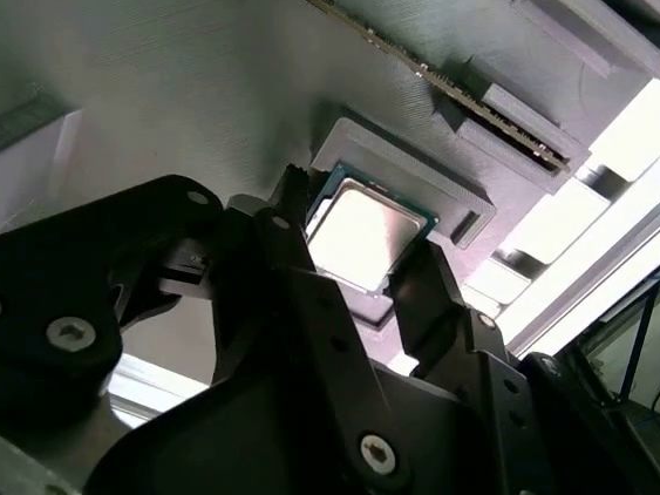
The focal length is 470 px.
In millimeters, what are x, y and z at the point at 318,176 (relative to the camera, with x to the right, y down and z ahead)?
(-4, -22, 145)

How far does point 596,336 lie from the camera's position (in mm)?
1154

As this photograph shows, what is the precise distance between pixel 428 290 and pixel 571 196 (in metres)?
0.07

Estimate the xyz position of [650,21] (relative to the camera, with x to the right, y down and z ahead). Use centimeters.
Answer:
(7.5, -5.3, 11.0)

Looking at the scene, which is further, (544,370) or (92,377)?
(544,370)

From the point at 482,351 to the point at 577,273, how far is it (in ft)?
0.33

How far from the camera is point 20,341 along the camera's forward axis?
0.197ft

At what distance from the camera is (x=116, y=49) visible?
0.432 ft

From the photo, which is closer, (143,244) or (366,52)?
(143,244)

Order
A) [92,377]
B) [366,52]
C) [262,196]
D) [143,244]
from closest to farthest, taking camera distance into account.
[92,377] < [143,244] < [366,52] < [262,196]

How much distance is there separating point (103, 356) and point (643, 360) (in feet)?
4.75

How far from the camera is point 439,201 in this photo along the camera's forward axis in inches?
5.75

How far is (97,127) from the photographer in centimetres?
14.3

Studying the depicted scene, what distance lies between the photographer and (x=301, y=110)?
0.14 m

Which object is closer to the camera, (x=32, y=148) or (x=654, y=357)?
(x=32, y=148)

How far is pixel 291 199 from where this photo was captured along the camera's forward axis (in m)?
0.13

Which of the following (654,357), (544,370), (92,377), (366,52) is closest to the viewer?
(92,377)

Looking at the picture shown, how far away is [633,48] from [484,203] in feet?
0.18

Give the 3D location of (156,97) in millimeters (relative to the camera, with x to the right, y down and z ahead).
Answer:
(-52, -45, 139)

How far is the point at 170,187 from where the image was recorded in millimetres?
107

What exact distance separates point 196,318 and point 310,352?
120 mm

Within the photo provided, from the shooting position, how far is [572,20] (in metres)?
0.11
